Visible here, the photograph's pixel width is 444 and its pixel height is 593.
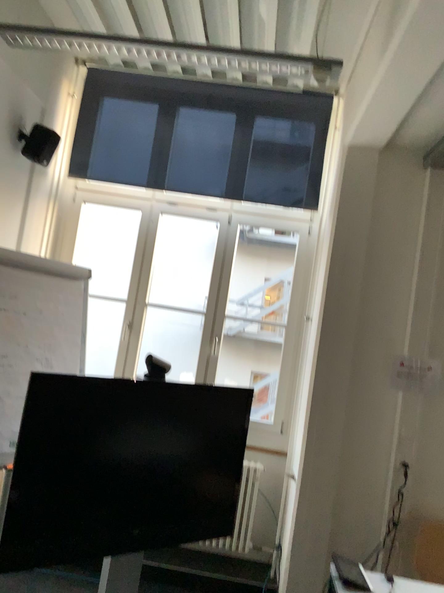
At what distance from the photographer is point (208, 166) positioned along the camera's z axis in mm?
3645

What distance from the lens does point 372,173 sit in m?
3.20

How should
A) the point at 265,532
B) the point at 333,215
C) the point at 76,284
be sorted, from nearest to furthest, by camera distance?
the point at 76,284, the point at 333,215, the point at 265,532

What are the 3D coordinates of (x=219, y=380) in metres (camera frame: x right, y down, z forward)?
(-0.01, 0.68, 3.71)

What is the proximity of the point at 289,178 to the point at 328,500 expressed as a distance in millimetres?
2182

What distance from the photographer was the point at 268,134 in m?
3.76

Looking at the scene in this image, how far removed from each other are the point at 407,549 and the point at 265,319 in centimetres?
172

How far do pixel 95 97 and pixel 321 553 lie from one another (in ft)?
12.1

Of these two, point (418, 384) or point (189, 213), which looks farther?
point (189, 213)

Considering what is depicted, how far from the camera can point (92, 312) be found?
3.70 metres

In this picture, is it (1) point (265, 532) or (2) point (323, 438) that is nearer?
(2) point (323, 438)

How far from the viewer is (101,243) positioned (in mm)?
4531

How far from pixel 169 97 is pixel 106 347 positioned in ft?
6.57

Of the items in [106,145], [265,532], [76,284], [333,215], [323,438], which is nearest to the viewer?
[76,284]

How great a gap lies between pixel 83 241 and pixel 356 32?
2.92 meters

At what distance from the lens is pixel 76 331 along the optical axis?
2840 millimetres

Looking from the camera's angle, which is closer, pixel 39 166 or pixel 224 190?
pixel 39 166

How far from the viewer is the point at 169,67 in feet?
8.01

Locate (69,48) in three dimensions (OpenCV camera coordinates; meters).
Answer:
(-0.76, -1.21, 2.46)

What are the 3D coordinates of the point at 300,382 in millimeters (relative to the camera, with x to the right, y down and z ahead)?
(554, 642, 3432)

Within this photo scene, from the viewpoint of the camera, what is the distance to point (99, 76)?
3.84 m

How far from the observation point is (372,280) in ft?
10.4

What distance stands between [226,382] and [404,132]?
2.10 meters
